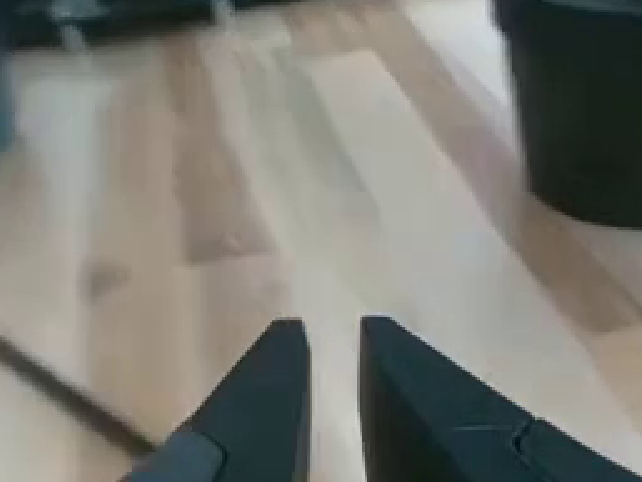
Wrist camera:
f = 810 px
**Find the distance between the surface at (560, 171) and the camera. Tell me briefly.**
Depth: 34.0 cm.

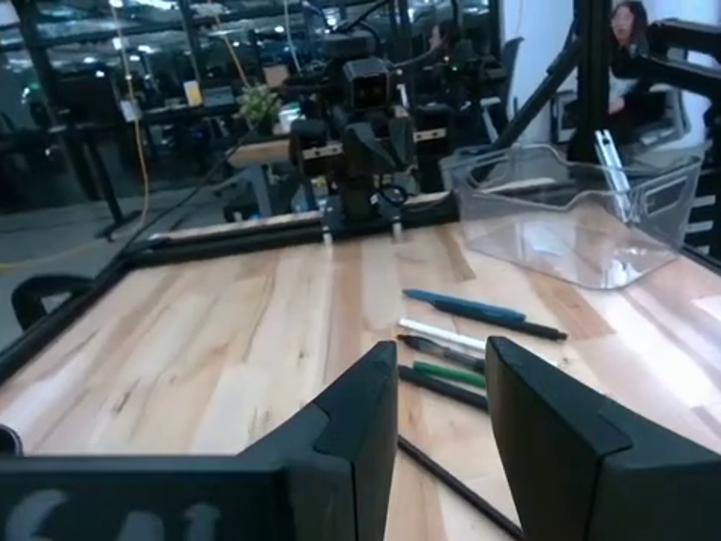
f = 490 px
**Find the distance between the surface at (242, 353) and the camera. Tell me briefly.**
Depth: 48.3 cm.

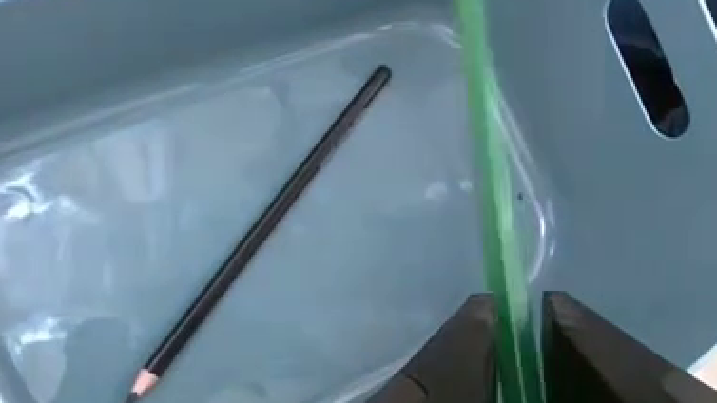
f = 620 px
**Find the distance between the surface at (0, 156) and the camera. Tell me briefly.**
Depth: 24.7 cm.

